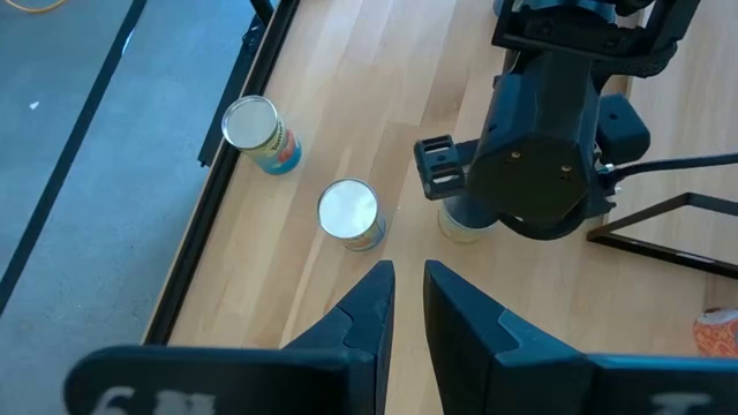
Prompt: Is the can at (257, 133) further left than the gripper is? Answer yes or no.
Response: yes

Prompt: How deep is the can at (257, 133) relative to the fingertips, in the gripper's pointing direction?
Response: about 13.8 in

